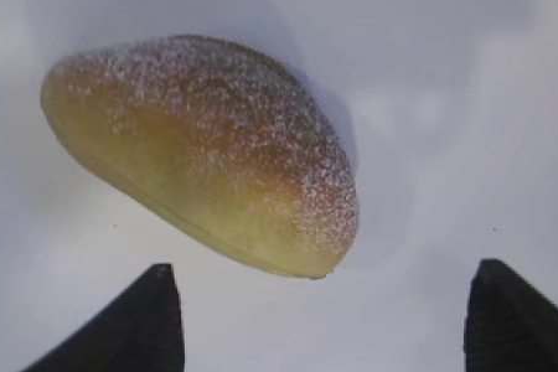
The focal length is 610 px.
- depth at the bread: 7in
